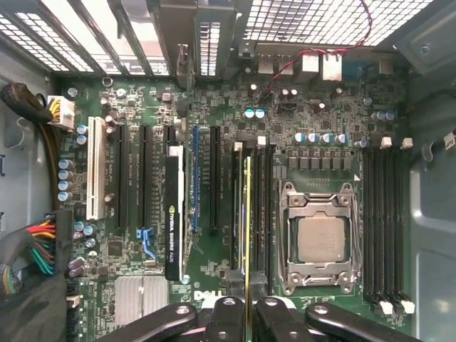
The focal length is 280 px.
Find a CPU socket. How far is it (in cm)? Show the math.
Position in the image: (320, 239)
Edges: (317, 193), (320, 285)
Apparent size = √((320 - 317)² + (285 - 193)²) = 92 px
Physical size ≈ 8.4 cm
Depth = focal length × physical size / apparent size = 280 × 8.4 / 92 = 25.6 cm
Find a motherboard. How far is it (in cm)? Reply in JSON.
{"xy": [214, 93], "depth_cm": 25.8}
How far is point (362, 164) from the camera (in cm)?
26.7
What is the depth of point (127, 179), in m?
0.25
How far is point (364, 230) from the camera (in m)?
0.26
